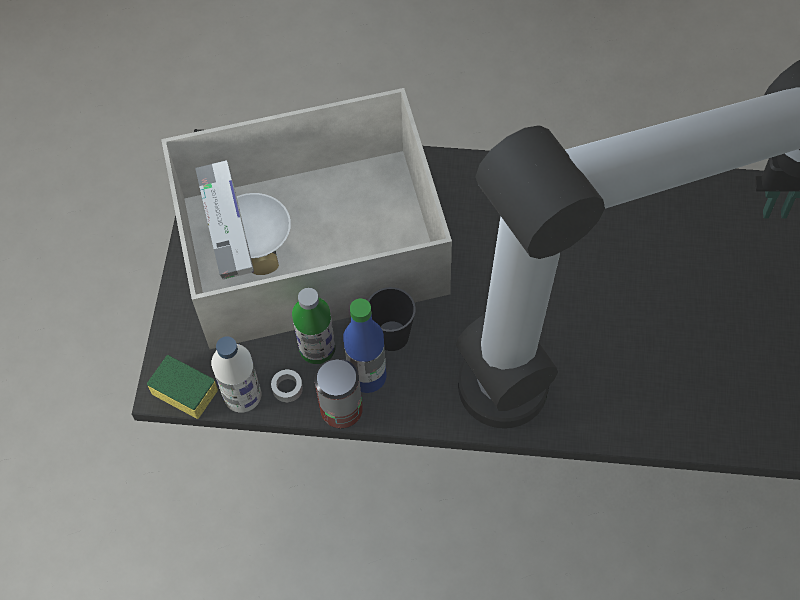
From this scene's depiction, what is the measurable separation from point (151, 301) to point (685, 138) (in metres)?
1.585

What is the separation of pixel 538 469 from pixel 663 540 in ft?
0.953

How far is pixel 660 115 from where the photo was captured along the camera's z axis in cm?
303.5

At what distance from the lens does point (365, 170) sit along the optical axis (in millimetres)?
2155

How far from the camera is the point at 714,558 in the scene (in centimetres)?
251.7

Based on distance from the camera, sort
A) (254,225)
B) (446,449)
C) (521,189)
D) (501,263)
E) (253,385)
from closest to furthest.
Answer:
(521,189)
(501,263)
(253,385)
(254,225)
(446,449)

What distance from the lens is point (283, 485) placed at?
2.610 meters

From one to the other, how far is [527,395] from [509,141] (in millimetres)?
530

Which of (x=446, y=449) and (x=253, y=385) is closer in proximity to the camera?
(x=253, y=385)

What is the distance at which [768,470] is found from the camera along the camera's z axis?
1.888 m

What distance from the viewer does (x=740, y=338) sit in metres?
1.991

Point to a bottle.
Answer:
(313, 327)

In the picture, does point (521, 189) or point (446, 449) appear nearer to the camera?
point (521, 189)

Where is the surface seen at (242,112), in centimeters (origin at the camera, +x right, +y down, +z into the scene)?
(-38.8, -46.1, 306.7)

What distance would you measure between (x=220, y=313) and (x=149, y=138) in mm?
1246

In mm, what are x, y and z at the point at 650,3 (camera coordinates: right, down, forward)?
(644, -762, 3202)

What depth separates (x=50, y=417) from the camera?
2694mm

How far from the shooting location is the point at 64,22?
3214 millimetres
